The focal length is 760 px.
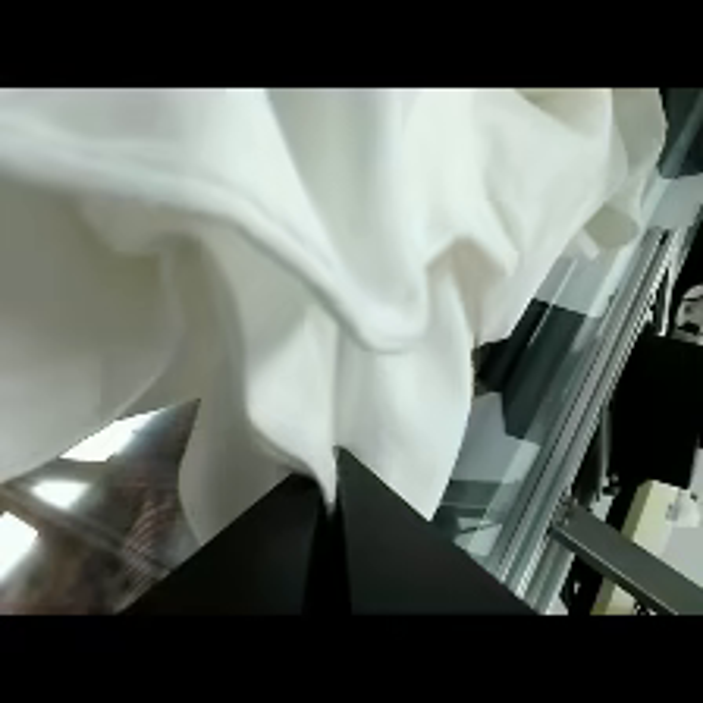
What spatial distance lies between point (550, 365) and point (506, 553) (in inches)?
5.72

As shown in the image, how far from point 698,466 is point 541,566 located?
0.18 meters

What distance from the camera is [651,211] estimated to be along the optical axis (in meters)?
0.70

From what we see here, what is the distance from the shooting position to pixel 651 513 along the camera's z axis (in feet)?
3.17

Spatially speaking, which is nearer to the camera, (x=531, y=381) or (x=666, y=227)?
(x=531, y=381)

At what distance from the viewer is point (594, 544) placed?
56.1cm

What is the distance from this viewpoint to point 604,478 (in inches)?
28.55

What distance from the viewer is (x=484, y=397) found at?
0.49m

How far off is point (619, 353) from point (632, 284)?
9.0 cm

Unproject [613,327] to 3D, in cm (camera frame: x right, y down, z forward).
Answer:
(25.8, -3.2, 68.1)

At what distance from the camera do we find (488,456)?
511 mm

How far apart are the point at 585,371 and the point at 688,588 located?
0.626 ft

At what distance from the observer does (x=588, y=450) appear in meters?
0.66

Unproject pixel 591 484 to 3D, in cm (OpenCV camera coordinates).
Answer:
(25.0, 11.6, 71.5)

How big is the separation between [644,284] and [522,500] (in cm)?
28.0

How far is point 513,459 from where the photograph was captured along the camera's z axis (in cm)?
55.1

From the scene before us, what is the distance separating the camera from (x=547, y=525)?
575 millimetres

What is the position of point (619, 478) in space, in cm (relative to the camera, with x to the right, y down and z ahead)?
(29.0, 11.5, 74.8)

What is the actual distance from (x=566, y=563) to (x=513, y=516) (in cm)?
17.0
